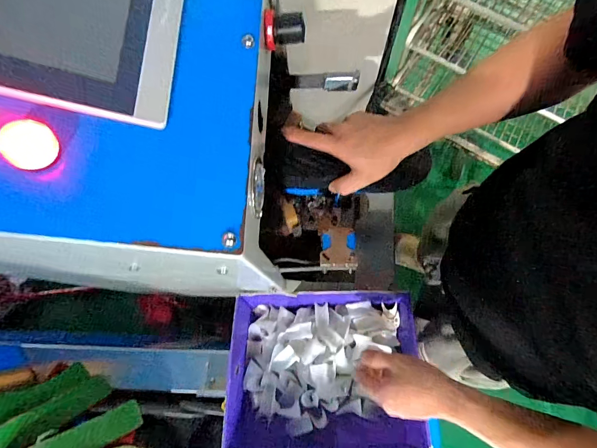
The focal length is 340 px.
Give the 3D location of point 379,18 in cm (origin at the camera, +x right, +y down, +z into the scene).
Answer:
(23.9, -60.5, 102.4)

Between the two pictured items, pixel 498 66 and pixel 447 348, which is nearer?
pixel 498 66

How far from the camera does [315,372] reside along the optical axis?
0.623m

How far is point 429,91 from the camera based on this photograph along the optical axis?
1.325 meters

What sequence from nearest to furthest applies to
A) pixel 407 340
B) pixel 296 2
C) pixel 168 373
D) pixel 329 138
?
pixel 329 138 → pixel 407 340 → pixel 168 373 → pixel 296 2

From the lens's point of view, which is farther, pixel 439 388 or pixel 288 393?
pixel 288 393

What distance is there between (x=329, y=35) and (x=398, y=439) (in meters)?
1.073

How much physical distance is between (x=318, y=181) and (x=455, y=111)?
200 mm

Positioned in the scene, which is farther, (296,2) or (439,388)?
(296,2)

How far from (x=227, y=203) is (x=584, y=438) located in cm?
43.6

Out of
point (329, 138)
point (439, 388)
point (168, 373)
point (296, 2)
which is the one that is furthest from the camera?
point (296, 2)

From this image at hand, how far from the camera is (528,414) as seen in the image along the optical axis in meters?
0.380

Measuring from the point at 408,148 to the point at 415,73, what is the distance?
107.6 cm

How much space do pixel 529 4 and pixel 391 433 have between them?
1244mm

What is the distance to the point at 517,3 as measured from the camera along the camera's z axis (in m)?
1.055

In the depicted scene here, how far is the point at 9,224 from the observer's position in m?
0.211

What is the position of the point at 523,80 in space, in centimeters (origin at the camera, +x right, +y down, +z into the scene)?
(26.3, -16.7, 39.8)

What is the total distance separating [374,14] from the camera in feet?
3.319

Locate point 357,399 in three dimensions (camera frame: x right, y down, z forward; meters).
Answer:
(0.107, 0.321, 0.617)

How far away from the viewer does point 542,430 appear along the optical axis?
35.8 centimetres

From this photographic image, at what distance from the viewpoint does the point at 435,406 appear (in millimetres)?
408

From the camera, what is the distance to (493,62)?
0.412 m

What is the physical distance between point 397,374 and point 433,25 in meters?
1.200
